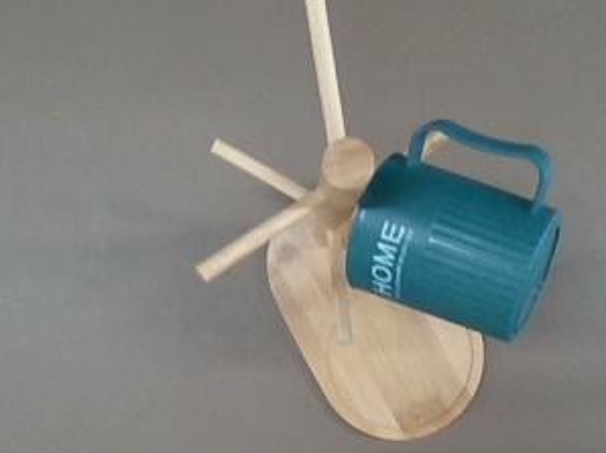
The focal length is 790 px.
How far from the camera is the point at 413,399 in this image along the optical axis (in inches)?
24.88

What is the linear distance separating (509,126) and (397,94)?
3.86 inches

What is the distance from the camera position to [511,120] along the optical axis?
0.671 meters

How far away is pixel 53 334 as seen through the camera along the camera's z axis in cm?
64.5

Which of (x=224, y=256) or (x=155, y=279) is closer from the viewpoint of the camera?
(x=224, y=256)

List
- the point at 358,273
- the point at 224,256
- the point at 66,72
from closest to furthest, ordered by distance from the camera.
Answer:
1. the point at 224,256
2. the point at 358,273
3. the point at 66,72

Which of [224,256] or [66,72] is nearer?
[224,256]

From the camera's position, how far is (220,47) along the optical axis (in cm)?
67.6

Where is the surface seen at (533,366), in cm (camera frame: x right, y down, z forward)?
(19.4, 11.8, 64.5)

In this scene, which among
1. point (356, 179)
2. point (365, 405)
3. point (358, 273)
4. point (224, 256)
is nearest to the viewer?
point (356, 179)

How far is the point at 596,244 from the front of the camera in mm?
659

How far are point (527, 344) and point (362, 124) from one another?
230 millimetres

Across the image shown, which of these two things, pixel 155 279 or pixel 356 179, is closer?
pixel 356 179

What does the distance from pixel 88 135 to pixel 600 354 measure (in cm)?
46.4

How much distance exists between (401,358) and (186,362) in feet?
0.579

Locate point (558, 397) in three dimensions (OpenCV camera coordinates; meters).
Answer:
(0.215, 0.144, 0.642)

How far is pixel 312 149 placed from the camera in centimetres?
66.6

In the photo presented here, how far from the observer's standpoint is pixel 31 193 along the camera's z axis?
0.659m

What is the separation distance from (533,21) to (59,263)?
1.454 ft

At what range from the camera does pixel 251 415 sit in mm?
639

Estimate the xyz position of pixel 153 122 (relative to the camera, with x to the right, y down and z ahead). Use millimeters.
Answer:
(-122, -83, 668)

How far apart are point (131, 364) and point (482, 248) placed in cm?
35.3

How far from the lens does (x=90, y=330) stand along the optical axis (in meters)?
0.646
